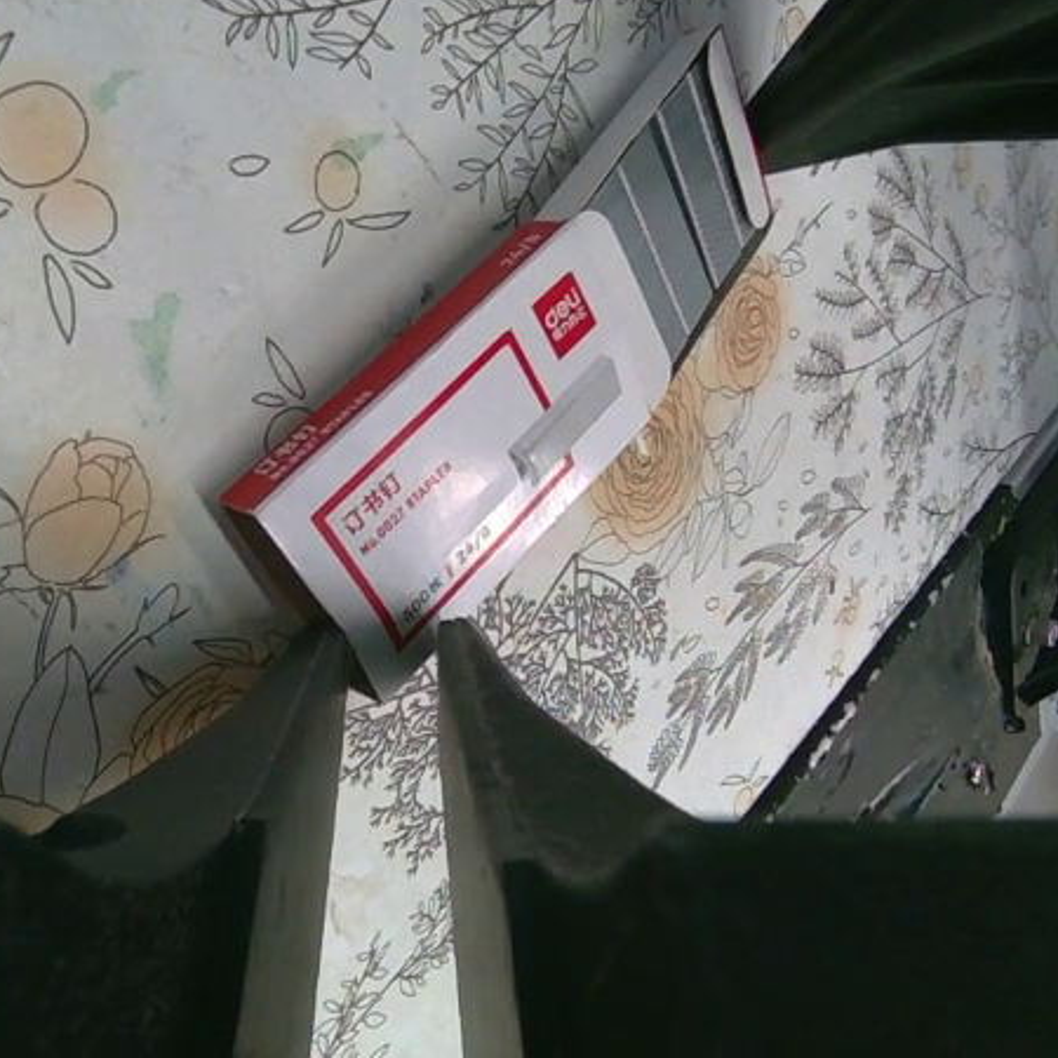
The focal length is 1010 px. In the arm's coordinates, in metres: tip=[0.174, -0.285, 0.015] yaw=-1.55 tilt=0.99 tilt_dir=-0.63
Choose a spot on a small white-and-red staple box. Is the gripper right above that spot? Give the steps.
Small white-and-red staple box: at (440, 459)
Where the gripper would land: (391, 631)
Gap right in the picture: about 0.005 m
Gap up in the picture: about 0.025 m
Picture right, in the arm's axes = (cos(yaw), sin(yaw)) = (cos(-1.55), sin(-1.55)) = (0.021, -1.000)
Picture up, in the arm's axes = (-sin(yaw), cos(yaw)) = (1.000, 0.021)
Move = gap right * picture right + gap up * picture up = 0.005 * (0.021, -1.000) + 0.025 * (1.000, 0.021) = (0.025, -0.004) m
New position = tip + move = (0.174, -0.285) + (0.025, -0.004) = (0.199, -0.289) m
Length of the move = sqrt(0.025^2 + (-0.004)^2) = 0.025 m
Lined up (within 0.02 m)? 0.025 >= 0.02, so no
